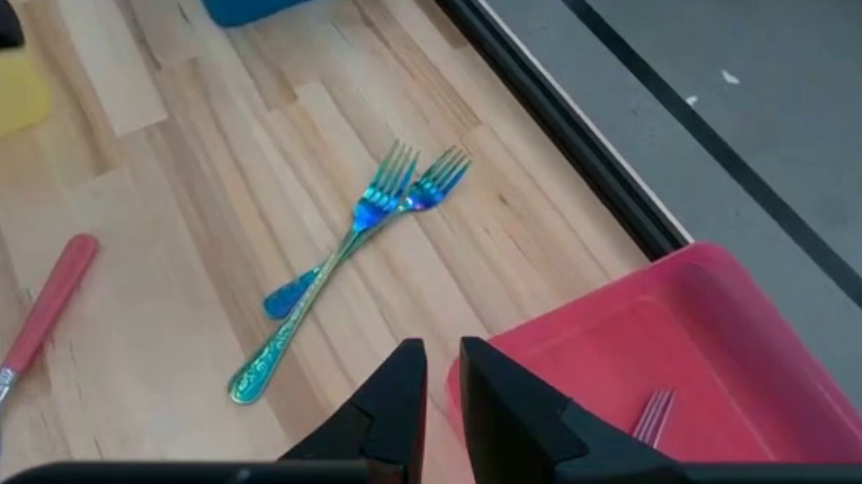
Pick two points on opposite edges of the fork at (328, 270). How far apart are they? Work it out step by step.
Actual size ≈ 21.7 cm
Opposite edges: (237, 403), (411, 152)
Size in pixels = √((411 - 237)² + (403 - 152)²) = 305 px
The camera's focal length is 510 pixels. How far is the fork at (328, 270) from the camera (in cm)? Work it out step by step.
Distance from the camera = focal length · actual size / size in pixels = 510 · 21.7 / 305 = 36.3 cm
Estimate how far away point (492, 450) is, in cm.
8.2
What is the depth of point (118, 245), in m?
0.348
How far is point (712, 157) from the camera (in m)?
1.456
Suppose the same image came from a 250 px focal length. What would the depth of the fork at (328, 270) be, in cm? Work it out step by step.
Distance from the camera = focal length · actual size / size in pixels = 250 · 21.7 / 305 = 17.8 cm
